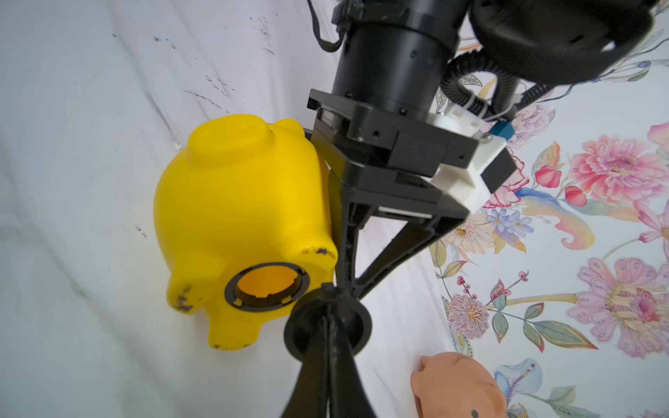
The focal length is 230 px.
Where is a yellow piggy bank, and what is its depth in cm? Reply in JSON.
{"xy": [242, 214], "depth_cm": 9.6}
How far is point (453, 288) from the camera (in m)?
0.566
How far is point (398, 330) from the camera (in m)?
0.353
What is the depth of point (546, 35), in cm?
10.1
